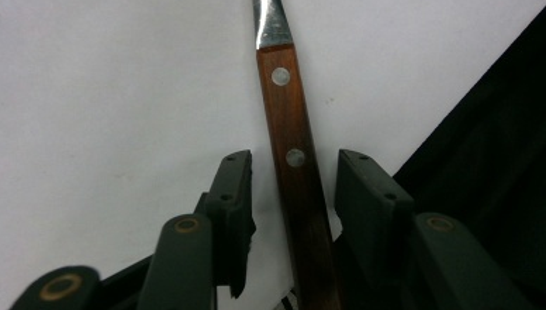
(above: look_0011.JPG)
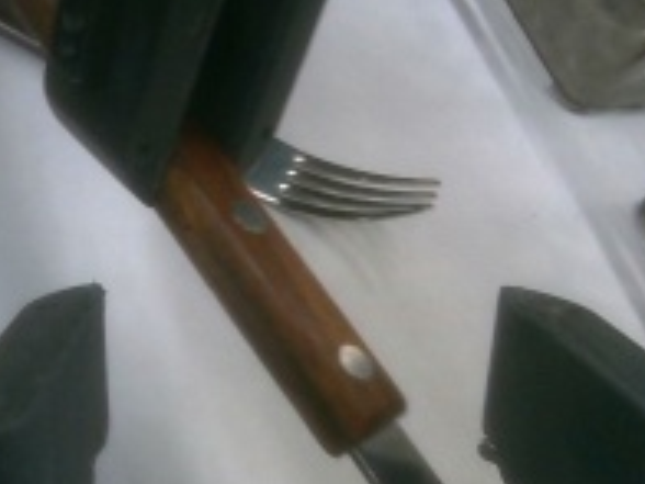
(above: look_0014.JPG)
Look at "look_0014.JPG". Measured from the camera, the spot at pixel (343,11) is 10.6 in away.
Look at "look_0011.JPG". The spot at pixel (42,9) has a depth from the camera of 4.2 in.
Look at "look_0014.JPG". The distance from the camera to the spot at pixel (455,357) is 8.0 in.
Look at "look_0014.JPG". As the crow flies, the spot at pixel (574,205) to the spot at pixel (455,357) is 3.5 in.
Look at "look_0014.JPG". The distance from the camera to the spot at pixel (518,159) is 10.3 in.
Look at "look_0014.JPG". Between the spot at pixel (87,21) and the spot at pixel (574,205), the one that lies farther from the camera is the spot at pixel (574,205).
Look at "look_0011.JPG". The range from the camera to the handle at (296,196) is 3.6 in.
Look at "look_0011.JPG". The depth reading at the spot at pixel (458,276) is 2.0 in.
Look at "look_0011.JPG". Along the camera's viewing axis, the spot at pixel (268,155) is 4.4 in out.
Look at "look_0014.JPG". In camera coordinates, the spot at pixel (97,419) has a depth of 3.5 in.
